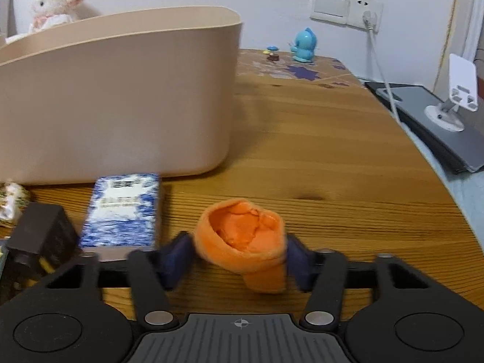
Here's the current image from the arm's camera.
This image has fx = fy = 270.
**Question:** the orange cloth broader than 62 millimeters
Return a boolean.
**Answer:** False

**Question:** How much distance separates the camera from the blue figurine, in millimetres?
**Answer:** Approx. 482 millimeters

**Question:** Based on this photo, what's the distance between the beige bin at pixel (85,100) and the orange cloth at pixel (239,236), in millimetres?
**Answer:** Approx. 125 millimeters

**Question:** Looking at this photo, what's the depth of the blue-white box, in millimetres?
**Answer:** Approx. 157 millimeters

